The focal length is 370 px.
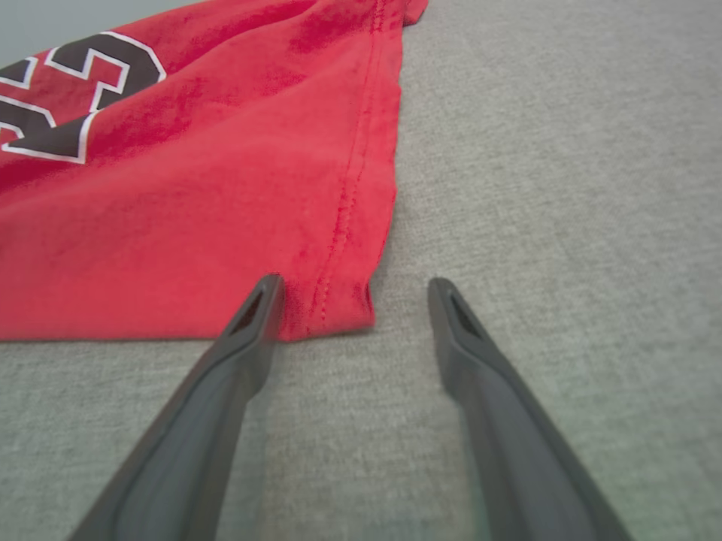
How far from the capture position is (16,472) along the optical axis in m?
0.091

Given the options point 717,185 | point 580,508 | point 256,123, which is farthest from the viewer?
point 256,123

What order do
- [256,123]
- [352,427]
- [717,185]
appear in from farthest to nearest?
[256,123] > [717,185] > [352,427]

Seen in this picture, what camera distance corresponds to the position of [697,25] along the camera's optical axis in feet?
0.534

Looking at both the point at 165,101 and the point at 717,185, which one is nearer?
the point at 717,185

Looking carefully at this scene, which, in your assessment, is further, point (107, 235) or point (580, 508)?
point (107, 235)

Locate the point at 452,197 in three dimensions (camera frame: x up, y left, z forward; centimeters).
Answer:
(2.4, -3.0, 11.9)

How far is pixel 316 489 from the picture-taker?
7.9 cm

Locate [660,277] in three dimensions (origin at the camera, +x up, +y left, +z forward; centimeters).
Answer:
(-0.2, -7.7, 9.3)

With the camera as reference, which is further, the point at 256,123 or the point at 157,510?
the point at 256,123

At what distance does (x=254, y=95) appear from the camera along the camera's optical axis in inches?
6.60

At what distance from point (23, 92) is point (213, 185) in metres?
0.134

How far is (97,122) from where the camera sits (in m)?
0.152

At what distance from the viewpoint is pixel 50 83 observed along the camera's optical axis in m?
0.169

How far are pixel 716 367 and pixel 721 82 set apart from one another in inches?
4.91

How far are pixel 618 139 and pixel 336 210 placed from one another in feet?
0.327

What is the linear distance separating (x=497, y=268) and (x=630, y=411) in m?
0.044

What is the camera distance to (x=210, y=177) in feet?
0.396

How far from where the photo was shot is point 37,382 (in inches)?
4.12

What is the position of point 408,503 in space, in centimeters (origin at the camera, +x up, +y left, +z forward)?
(-4.8, -1.0, 7.6)

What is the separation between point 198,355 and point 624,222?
12.7cm

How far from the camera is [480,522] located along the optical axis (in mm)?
72

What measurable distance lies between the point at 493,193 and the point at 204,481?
0.108 meters
